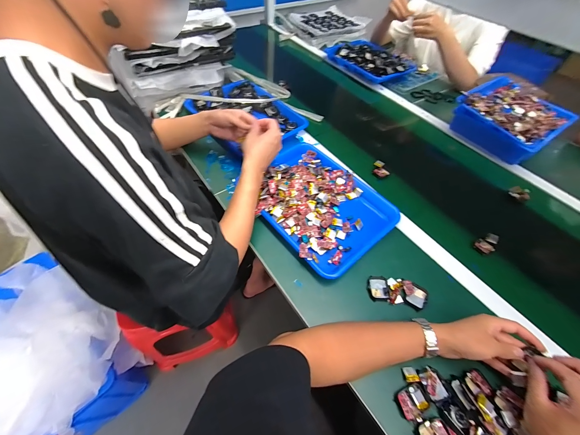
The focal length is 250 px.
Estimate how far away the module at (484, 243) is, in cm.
55.9
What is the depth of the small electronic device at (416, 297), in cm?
47.8
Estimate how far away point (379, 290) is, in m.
0.479
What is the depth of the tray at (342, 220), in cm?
58.5
